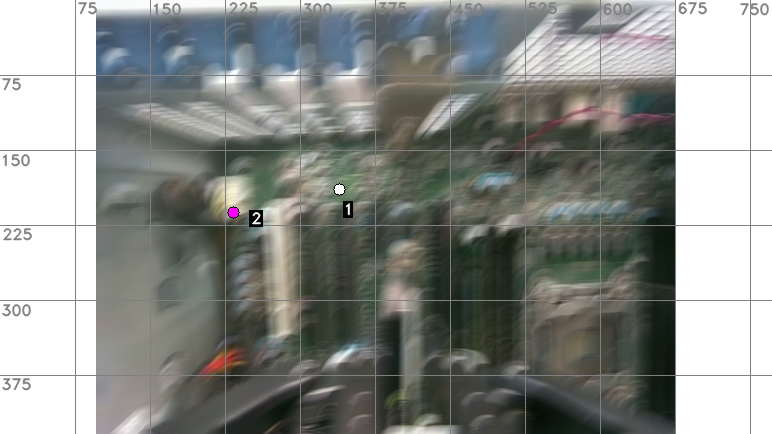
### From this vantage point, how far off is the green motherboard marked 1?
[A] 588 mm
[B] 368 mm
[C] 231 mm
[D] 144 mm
C

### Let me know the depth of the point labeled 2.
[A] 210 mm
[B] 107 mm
A

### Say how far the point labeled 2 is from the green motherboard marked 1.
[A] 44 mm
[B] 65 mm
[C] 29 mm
B

